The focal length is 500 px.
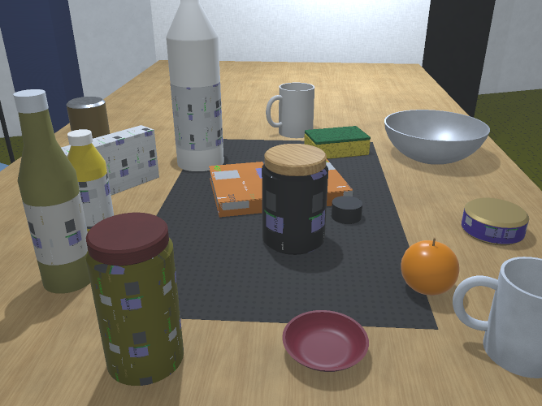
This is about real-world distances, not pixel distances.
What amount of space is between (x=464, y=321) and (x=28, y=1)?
2457mm

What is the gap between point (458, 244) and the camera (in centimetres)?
68.3

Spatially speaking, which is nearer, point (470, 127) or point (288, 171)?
point (288, 171)

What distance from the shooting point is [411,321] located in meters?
0.541

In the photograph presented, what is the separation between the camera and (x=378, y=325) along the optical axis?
53.5 cm

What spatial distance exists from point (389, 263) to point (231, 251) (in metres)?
0.207

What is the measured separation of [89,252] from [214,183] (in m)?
0.405

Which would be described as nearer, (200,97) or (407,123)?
(200,97)

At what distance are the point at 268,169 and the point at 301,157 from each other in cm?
4.5

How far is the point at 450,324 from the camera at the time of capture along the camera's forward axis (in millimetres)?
536

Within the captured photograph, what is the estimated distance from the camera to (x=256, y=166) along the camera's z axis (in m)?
0.866

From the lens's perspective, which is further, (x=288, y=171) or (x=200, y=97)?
(x=200, y=97)

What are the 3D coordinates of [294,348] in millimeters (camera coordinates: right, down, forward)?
(23, 145, 494)

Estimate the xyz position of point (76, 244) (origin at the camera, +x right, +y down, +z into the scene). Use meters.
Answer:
(-0.223, 0.047, 0.570)

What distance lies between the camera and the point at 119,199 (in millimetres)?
806

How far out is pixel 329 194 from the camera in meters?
0.774

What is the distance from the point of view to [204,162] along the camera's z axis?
2.954 ft
